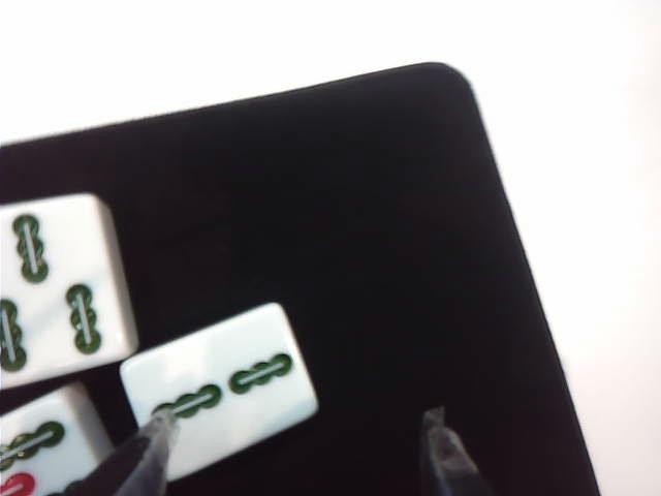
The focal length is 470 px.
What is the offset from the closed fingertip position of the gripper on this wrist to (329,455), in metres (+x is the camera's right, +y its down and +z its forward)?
(0.006, 0.028, 0.056)

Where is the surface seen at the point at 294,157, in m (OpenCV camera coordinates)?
(-0.015, -0.032, 0.163)

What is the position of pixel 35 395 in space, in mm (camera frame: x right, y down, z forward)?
(-87, 42, 134)

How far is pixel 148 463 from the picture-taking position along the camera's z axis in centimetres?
8.6

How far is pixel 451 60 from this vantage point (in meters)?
0.184

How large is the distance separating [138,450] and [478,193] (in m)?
0.140

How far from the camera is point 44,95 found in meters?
0.149

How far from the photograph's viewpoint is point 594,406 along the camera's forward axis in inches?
6.98

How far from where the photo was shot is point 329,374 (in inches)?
6.08

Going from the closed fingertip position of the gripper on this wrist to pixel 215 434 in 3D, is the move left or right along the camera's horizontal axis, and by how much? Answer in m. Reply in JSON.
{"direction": "left", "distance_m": 0.024}

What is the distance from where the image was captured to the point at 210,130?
6.25 inches

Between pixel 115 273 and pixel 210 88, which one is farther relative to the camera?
pixel 210 88

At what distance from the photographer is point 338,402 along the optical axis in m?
0.154

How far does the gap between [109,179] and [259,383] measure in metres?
0.080

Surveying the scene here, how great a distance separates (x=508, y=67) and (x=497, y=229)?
0.067 metres

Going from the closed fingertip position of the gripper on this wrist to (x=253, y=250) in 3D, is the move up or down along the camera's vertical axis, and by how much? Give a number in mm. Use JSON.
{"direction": "up", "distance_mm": 37}

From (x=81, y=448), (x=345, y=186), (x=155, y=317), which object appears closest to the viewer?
(x=81, y=448)

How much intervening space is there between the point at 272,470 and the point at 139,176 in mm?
102

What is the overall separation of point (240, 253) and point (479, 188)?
0.301ft

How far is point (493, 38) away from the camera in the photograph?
0.621 feet

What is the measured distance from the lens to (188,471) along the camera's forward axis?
124mm

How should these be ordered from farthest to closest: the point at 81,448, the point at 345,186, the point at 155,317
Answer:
the point at 345,186, the point at 155,317, the point at 81,448

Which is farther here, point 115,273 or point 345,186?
point 345,186

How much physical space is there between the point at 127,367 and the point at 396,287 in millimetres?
87

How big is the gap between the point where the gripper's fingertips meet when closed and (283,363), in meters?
0.038

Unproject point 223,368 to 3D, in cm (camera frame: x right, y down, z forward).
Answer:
(-3.2, 3.3, 12.9)

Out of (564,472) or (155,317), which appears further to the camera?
(564,472)
